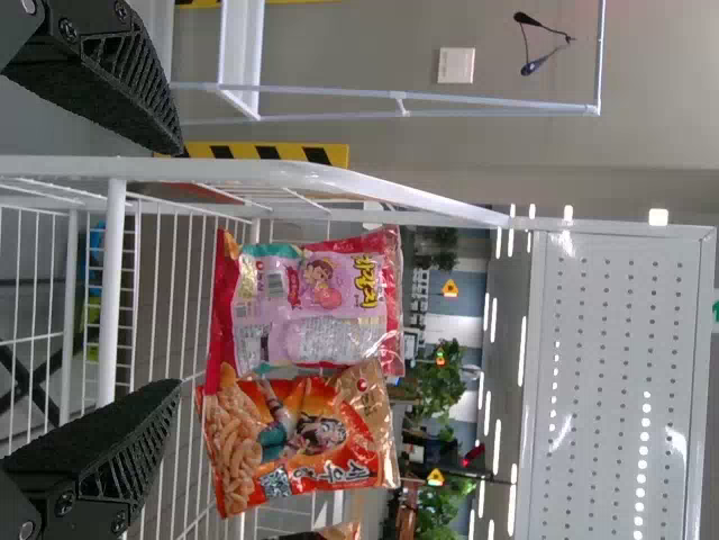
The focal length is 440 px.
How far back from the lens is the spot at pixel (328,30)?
Its depth is about 160.1 cm.
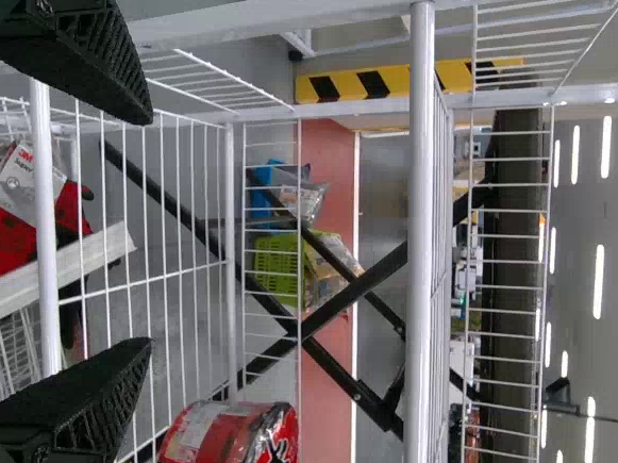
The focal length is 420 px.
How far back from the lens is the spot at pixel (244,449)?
Its depth is about 39.2 cm.
